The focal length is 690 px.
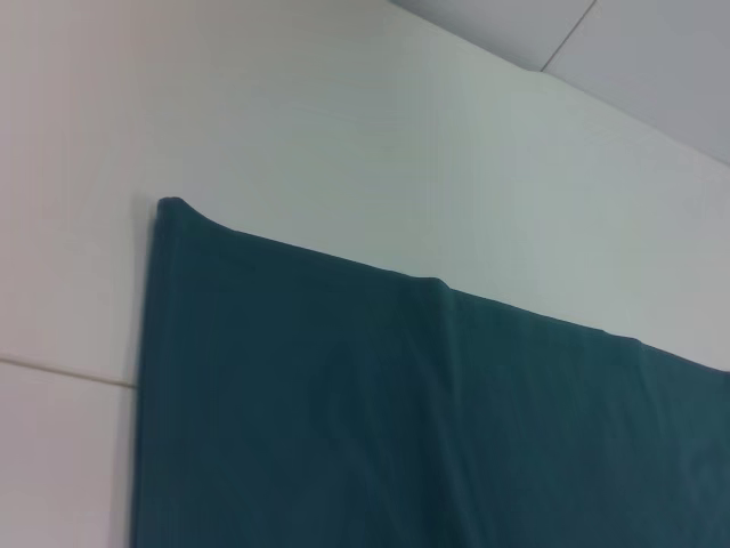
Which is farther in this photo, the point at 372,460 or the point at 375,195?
the point at 375,195

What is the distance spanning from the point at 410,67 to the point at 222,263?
37.0 cm

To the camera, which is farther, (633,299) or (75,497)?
(633,299)

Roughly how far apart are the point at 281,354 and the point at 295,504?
0.079 metres

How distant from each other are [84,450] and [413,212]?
0.297m

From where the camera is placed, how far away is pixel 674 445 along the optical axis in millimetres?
471

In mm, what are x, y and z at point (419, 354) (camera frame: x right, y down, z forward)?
(35, 43, 400)

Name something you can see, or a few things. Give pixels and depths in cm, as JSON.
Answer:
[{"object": "tabletop", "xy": [63, 371], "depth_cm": 29.2}, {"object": "shirt", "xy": [399, 421], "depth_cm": 36.2}]

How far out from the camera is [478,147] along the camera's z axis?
0.626 meters

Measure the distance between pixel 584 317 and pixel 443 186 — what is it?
147 millimetres

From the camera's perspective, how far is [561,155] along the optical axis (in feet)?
2.322

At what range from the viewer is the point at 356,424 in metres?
0.348

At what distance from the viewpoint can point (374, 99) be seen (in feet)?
1.932

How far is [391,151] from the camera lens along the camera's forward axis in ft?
1.795

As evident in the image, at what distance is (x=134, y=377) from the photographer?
307mm

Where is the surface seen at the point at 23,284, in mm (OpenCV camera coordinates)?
(-147, 3, 309)

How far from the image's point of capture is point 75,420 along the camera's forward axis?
11.06 inches

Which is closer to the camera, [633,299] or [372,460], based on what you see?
[372,460]
